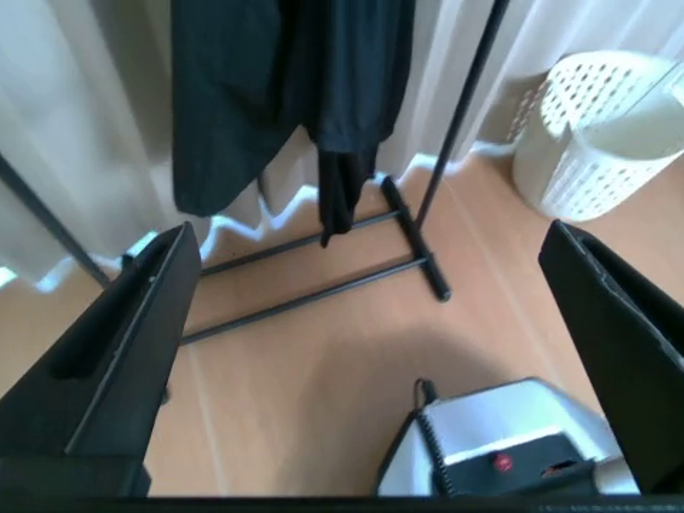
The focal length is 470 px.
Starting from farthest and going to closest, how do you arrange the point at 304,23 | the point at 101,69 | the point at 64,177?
the point at 64,177 > the point at 101,69 > the point at 304,23

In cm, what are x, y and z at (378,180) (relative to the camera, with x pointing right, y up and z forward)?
(11.1, 23.5, 142.5)

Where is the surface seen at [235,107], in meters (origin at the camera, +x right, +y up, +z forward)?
(-0.114, 0.161, 0.497)

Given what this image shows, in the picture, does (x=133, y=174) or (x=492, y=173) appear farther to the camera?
(x=492, y=173)

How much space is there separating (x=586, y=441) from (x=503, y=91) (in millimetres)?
877

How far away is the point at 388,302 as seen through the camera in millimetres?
1254

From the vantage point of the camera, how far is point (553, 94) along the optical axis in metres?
1.242

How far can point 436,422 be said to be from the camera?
2.865 ft

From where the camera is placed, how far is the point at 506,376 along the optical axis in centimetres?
116.8

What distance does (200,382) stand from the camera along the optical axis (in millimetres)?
1117

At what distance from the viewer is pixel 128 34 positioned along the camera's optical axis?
75.1 centimetres

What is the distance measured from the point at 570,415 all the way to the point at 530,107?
88.7 cm

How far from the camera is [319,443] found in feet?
3.481

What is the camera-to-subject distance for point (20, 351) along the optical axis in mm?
1159

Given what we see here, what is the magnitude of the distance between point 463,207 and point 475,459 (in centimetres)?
80.2

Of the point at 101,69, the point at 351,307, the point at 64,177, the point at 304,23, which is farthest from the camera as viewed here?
the point at 351,307

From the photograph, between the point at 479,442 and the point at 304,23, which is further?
the point at 479,442

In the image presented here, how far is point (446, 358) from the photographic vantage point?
1185 millimetres

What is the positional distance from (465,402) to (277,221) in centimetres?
73.9

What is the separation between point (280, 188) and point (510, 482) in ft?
2.814

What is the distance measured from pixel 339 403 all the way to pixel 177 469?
388 mm

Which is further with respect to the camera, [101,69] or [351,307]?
[351,307]

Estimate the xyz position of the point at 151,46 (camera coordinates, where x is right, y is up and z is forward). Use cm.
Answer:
(-32.9, 36.5, 79.4)
